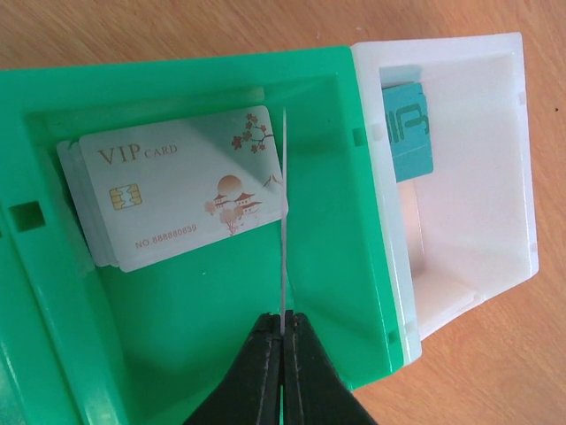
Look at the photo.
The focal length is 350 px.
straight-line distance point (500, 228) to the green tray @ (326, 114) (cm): 15.0
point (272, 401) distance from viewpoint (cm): 6.2
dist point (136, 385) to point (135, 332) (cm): 2.8
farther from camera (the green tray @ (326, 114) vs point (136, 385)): point (136, 385)
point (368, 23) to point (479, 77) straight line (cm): 8.4
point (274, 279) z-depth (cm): 21.0
